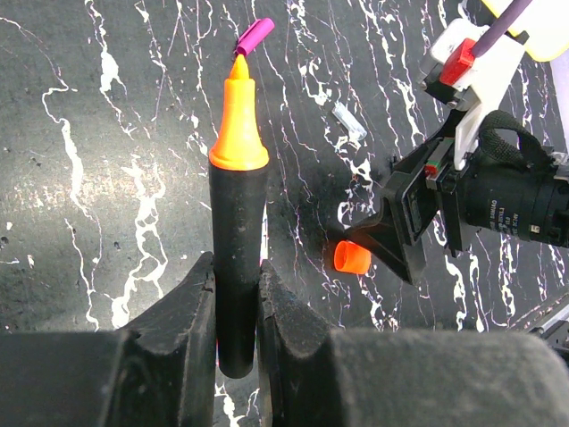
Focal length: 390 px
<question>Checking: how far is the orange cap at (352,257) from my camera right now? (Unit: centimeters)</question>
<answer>Approx. 35.2 cm</answer>
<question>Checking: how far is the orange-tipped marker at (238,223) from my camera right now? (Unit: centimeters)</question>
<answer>Approx. 10.5 cm</answer>
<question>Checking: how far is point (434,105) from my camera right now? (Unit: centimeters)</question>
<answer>Approx. 47.4 cm</answer>
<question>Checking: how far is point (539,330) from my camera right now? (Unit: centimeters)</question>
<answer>Approx. 58.0 cm</answer>
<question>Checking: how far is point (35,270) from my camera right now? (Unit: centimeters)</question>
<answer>Approx. 21.4 cm</answer>
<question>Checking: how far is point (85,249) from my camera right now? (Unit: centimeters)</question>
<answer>Approx. 23.2 cm</answer>
